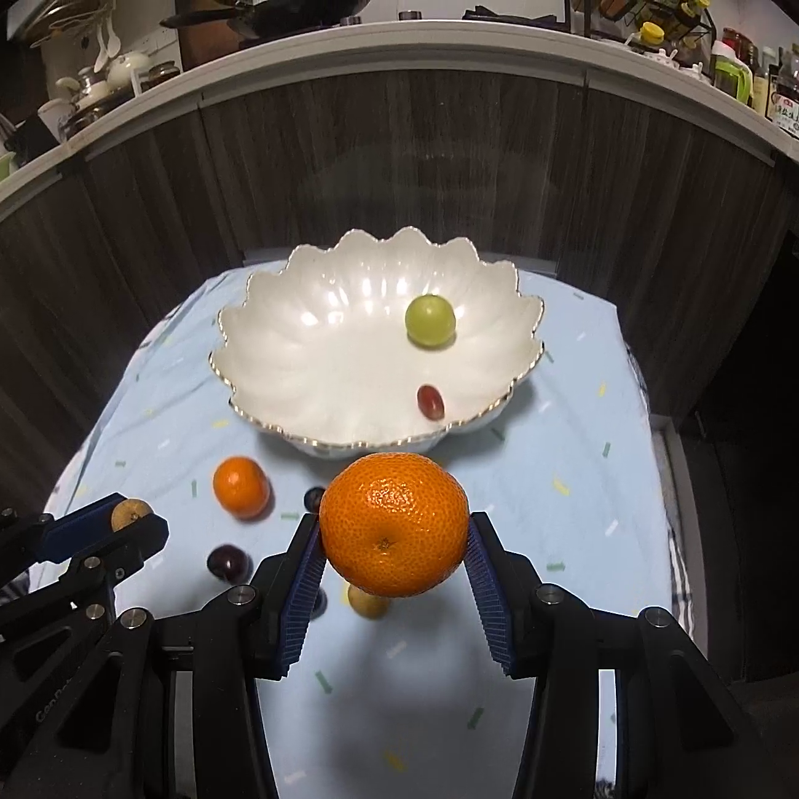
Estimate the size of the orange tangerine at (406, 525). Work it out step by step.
Actual size ≈ 4.4 cm
Edges: (319, 525), (468, 525)
Size in the image = 468 − 319 = 149 px
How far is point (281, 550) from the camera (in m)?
0.251
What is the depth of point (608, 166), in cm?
39.0
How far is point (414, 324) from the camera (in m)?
0.339
